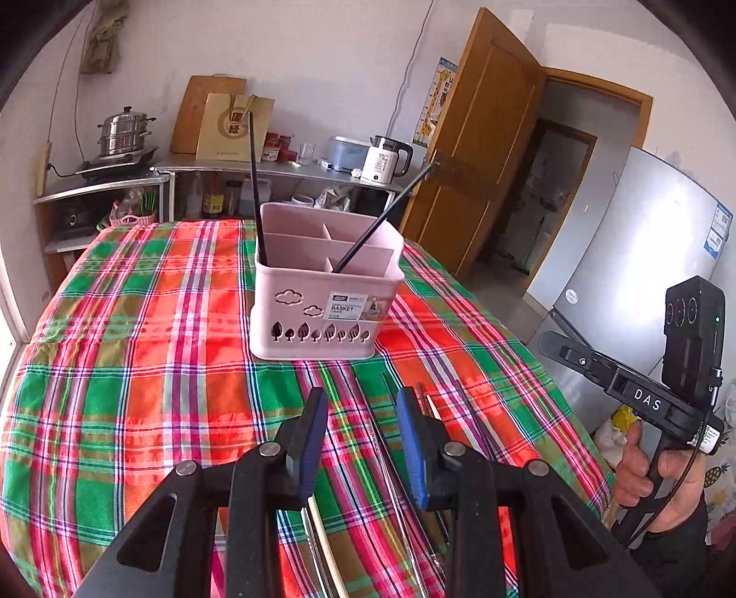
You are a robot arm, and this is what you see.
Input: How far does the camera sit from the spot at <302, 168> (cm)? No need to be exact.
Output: 118 centimetres
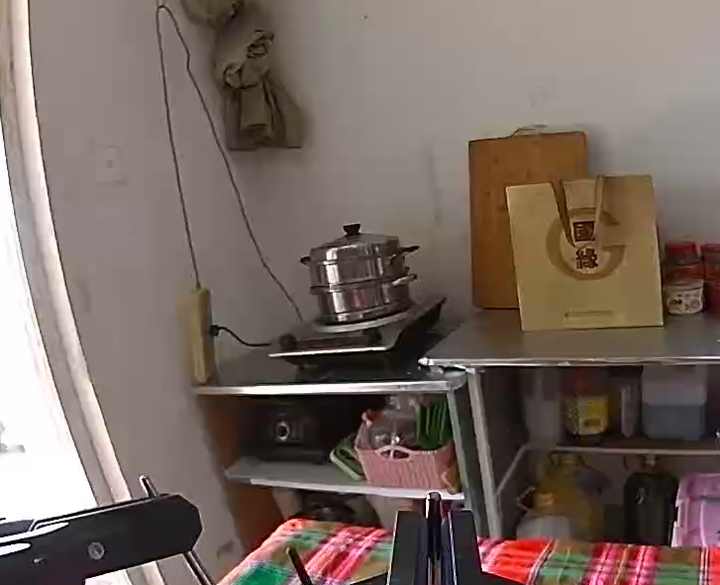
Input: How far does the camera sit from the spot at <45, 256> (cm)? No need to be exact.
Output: 127 centimetres
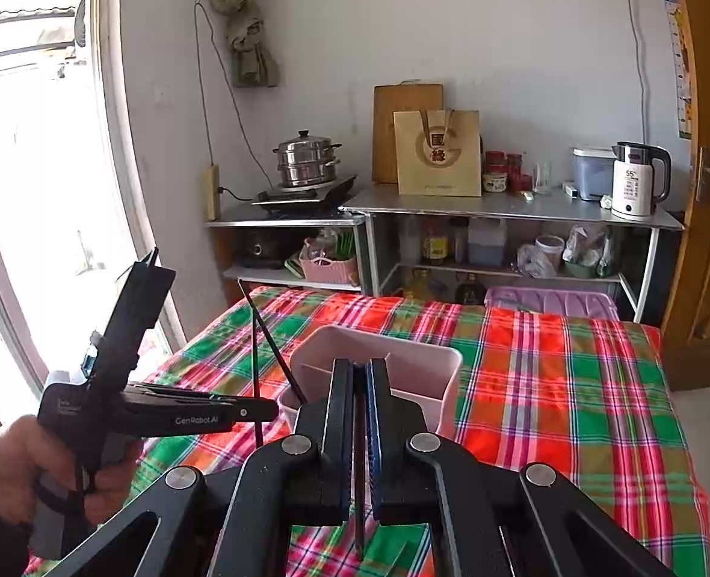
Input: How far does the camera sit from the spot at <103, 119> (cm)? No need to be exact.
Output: 106 centimetres
